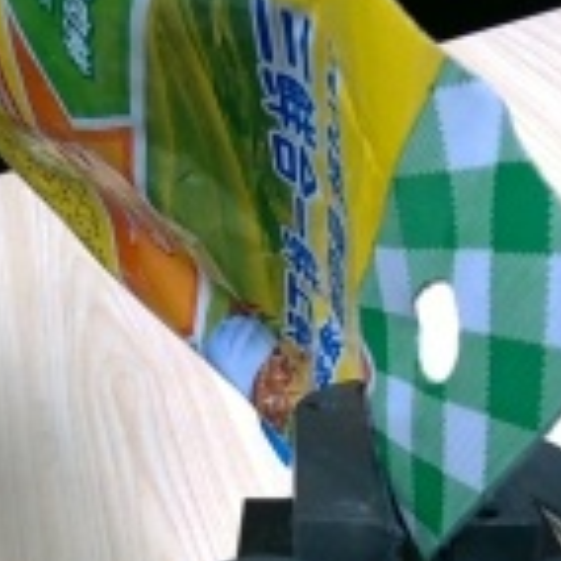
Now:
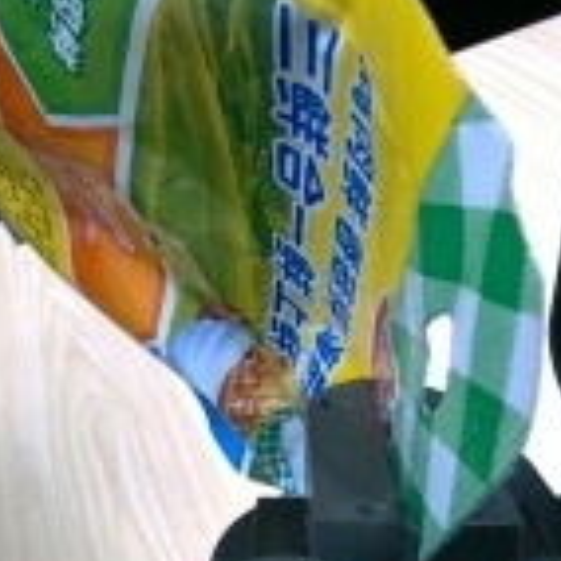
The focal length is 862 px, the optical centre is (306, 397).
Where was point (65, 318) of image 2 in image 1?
[87, 272]
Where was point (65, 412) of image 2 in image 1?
[85, 370]
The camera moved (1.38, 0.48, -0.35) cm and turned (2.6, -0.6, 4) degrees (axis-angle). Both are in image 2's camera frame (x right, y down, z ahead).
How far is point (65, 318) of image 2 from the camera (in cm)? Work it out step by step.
Match in image 1: (87, 272)
Lens distortion: small
Corrected for the turn = (87, 272) rotated by (-2.6, 0.6, -4) degrees = (91, 327)
Shift in x = 91 - 65 = 26 px
Pixels from centre = 91 - 306 = -215 px
Depth = (focal length * move right - pixels from centre * move ahead) / shift = (862 * 1.38 - (-215) * (-0.35)) / 26 = (1189.56 - 75.25) / 26 = 1114.31 / 26 = 42.9 cm
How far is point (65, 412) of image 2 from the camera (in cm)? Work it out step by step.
Match in image 1: (85, 370)
Lens distortion: small
Corrected for the turn = (85, 370) rotated by (-2.6, 0.6, -4) degrees = (95, 424)
Shift in x = 95 - 65 = 30 px
Pixels from centre = 95 - 306 = -211 px
Depth = (focal length * move right - pixels from centre * move ahead) / shift = (862 * 1.38 - (-211) * (-0.35)) / 30 = (1189.56 - 73.85) / 30 = 1115.71 / 30 = 37.2 cm
